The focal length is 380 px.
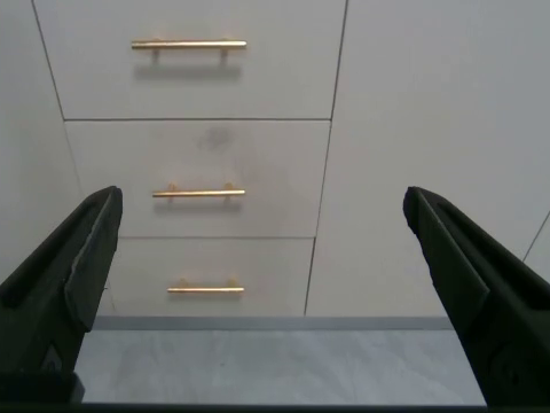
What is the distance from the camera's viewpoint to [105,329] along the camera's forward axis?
833 mm

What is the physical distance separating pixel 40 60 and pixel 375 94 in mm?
475

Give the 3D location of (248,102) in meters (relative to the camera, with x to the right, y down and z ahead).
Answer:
(-0.041, -0.152, 0.546)

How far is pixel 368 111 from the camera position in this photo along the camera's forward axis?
0.574 meters

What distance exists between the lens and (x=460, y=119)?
0.596 meters

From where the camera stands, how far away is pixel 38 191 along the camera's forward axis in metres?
0.592

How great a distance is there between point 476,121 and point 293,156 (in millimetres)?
282

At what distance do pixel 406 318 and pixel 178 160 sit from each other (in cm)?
63.8

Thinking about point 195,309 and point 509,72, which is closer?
point 509,72

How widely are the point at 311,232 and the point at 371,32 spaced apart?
339 mm

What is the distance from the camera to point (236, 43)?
0.485m

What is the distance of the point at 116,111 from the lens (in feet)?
1.736

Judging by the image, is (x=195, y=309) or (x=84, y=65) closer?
(x=84, y=65)

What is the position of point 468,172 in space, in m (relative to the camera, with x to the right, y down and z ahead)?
(0.319, -0.056, 0.652)

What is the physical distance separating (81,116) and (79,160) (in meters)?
0.075

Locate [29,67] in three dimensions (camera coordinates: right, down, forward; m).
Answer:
(-0.341, -0.194, 0.481)

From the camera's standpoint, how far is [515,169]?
65.6cm

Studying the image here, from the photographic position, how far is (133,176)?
1.935ft

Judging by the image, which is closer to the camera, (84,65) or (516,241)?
(84,65)

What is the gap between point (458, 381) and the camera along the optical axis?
0.831 m

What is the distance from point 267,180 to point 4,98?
1.363ft
